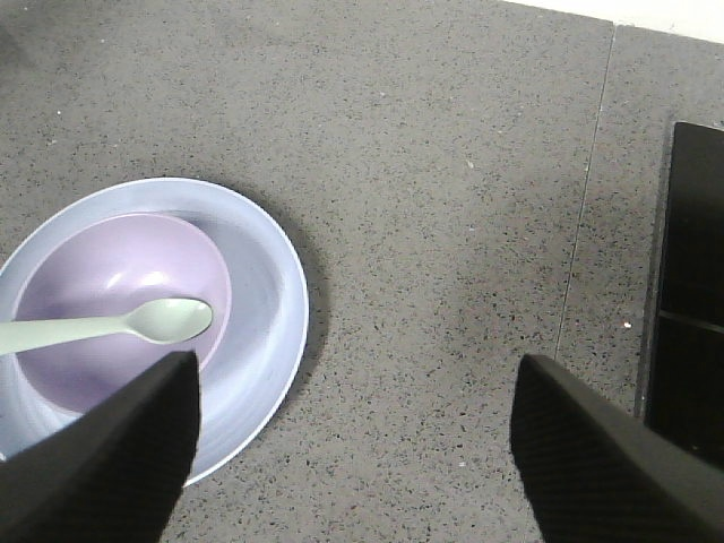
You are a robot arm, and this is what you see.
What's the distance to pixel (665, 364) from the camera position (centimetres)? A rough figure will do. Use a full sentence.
The z-distance from the camera to pixel (665, 364) is 38 centimetres.
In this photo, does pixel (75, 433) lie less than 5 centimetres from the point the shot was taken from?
no
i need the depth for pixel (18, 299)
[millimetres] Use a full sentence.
The depth of pixel (18, 299) is 353 millimetres.
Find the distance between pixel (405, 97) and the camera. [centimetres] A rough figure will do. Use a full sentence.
Seen from the camera, pixel (405, 97) lies at a depth of 50 centimetres.
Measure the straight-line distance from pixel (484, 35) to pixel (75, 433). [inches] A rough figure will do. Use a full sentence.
A straight line from pixel (484, 35) to pixel (75, 433) would be 21 inches long.
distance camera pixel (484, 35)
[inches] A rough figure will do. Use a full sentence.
Pixel (484, 35) sits 21 inches from the camera.
